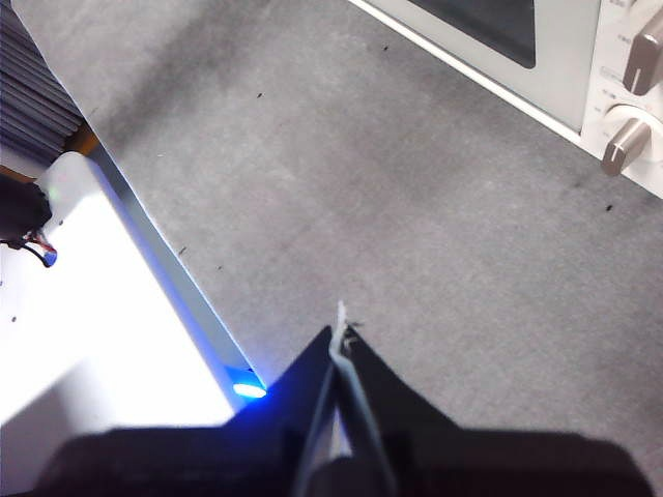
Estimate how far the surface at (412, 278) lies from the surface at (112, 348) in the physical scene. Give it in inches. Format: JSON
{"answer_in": 11.0}
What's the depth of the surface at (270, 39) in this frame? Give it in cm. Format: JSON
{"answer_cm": 44.4}
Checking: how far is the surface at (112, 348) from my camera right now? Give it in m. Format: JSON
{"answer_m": 0.419}
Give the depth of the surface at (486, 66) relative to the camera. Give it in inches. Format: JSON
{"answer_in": 12.0}
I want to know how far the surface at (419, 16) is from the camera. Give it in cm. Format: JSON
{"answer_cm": 33.1}
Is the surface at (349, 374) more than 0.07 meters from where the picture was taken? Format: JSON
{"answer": true}
